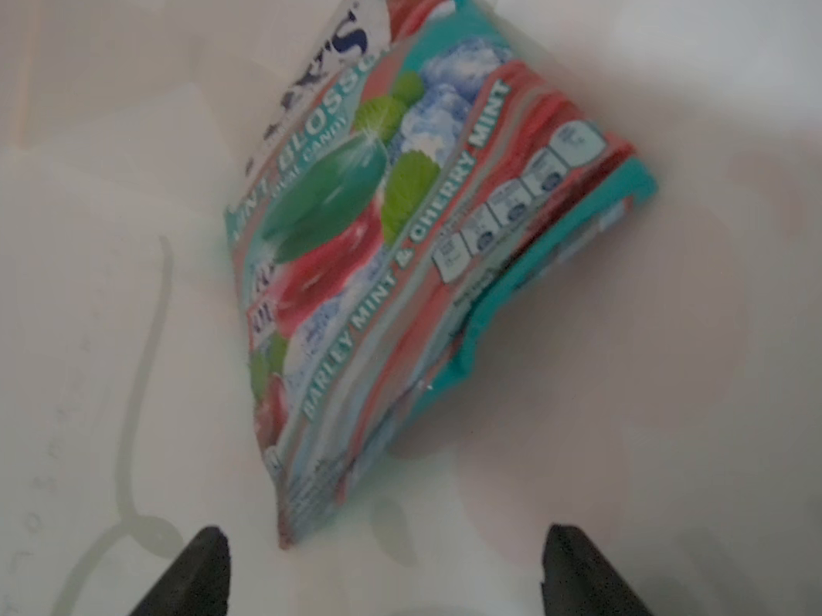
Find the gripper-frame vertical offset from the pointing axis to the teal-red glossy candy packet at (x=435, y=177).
Up by 4.7 centimetres
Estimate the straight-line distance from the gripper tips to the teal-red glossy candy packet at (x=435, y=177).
Around 7.7 centimetres
